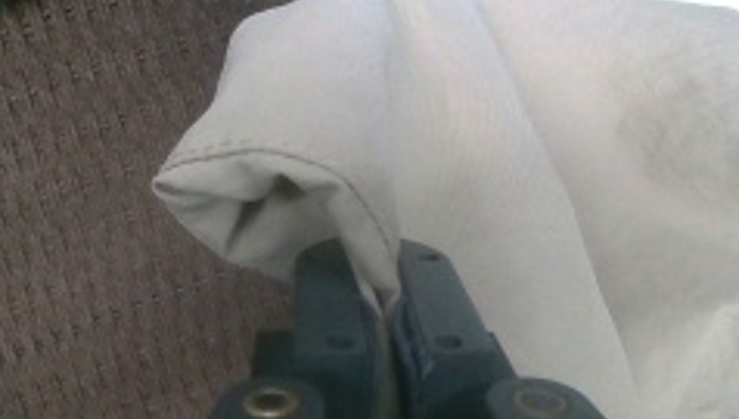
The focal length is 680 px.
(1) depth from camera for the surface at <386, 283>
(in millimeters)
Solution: 97 mm
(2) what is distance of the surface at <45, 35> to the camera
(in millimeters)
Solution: 342 mm
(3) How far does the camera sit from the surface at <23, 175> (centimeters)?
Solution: 34.2 cm
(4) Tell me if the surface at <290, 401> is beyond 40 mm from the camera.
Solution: Yes
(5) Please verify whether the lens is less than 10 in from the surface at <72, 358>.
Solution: No
